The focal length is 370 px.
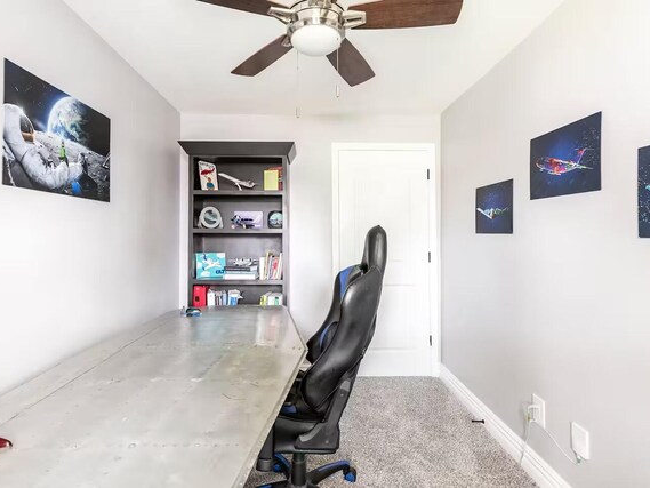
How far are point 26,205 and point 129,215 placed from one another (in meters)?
0.85

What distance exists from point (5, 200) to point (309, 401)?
135 centimetres

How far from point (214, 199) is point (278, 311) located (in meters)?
1.30

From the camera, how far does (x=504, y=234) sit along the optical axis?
223cm

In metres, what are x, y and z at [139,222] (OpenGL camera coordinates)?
(-1.23, 0.14, -2.43)

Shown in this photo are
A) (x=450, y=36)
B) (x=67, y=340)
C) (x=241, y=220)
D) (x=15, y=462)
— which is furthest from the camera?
(x=241, y=220)

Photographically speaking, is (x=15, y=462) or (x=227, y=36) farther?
(x=227, y=36)

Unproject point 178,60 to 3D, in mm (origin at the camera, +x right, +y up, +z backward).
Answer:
(-892, 1120, -2243)

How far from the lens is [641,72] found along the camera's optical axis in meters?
1.36

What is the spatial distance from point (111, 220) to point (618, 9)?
251 centimetres

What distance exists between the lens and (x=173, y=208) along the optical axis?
3046 millimetres

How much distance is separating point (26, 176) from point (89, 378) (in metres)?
0.84

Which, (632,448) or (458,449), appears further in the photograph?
(458,449)

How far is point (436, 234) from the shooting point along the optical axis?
3343 mm

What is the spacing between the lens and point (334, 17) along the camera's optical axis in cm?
127

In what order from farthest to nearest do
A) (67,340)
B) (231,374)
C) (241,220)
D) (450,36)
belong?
(241,220)
(450,36)
(67,340)
(231,374)

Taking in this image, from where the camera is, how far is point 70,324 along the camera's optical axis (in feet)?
5.58

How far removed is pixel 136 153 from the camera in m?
2.39

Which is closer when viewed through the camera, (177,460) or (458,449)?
(177,460)

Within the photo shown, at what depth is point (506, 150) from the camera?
7.29 ft

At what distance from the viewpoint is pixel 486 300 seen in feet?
8.09

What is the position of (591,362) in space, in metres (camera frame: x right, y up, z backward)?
(1.09, -0.49, -1.57)

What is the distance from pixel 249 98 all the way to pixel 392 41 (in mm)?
1266
